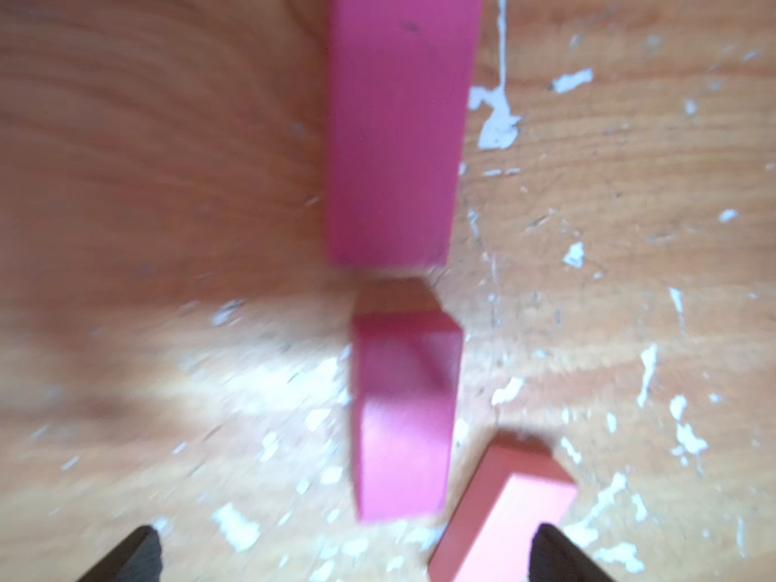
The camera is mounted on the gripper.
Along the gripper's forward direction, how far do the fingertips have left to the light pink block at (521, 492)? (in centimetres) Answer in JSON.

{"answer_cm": 2.6}

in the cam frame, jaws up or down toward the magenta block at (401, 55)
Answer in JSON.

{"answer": "up"}

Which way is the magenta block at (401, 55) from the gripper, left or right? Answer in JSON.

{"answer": "right"}

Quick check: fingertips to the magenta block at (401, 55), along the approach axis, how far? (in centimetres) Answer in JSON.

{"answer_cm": 2.5}

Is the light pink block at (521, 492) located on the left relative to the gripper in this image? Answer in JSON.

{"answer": false}

